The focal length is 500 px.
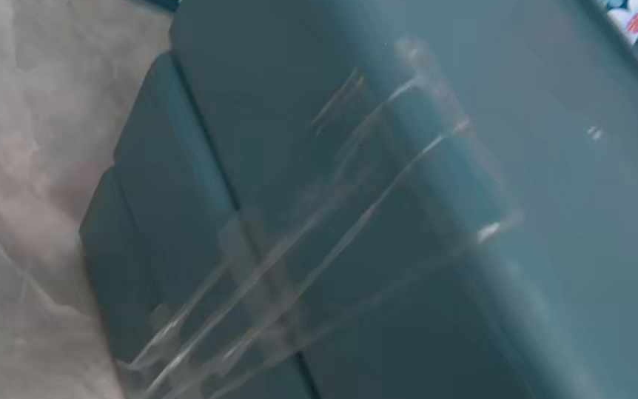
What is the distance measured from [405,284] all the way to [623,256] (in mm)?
64

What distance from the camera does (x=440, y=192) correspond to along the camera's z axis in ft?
0.369

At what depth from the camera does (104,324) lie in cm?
26.1

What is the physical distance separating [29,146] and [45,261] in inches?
3.12

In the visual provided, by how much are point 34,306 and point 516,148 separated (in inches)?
9.68

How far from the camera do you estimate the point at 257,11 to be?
144mm

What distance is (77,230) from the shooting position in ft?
0.948

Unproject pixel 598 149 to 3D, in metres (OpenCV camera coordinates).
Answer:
(0.082, -0.013, 0.173)

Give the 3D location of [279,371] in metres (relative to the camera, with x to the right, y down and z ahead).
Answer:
(-0.013, 0.050, 0.152)

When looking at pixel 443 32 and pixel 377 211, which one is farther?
pixel 443 32

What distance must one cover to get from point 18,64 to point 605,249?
35.5 centimetres

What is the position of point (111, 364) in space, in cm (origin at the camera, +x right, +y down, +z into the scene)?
(-12.0, 8.9, 26.2)

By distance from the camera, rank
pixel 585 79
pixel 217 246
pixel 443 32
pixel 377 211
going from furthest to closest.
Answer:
pixel 585 79, pixel 217 246, pixel 443 32, pixel 377 211

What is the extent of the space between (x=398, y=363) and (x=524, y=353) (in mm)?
29

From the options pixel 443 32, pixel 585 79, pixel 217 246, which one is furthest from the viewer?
pixel 585 79

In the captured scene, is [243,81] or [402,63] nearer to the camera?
[402,63]

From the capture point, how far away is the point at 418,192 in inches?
4.46

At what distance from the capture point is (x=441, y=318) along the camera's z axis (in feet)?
0.367

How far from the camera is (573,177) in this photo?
5.96 inches

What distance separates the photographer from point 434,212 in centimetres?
11.2

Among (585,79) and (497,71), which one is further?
(585,79)

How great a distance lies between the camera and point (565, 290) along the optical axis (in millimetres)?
117

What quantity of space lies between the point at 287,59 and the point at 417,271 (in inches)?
2.47
